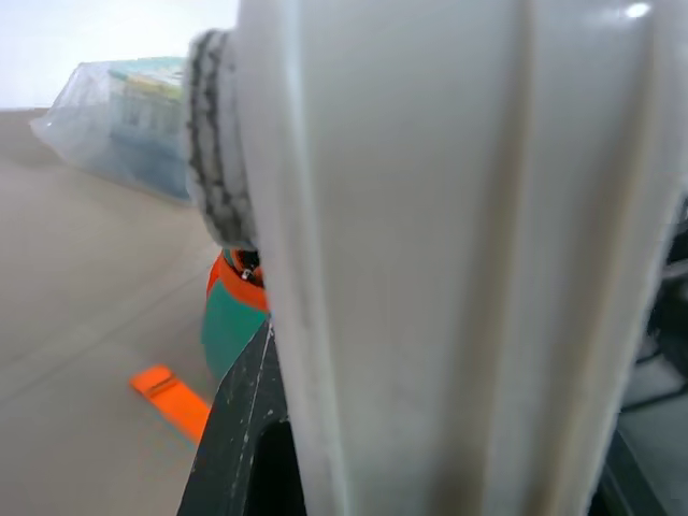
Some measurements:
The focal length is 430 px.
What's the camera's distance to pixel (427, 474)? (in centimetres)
6.1 cm

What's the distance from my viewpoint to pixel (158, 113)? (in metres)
0.487 m

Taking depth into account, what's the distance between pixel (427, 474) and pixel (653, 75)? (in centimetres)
5.8 cm

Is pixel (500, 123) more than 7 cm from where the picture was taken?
Nope

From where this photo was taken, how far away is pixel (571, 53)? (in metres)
0.048 m

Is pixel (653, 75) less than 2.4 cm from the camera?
Nope

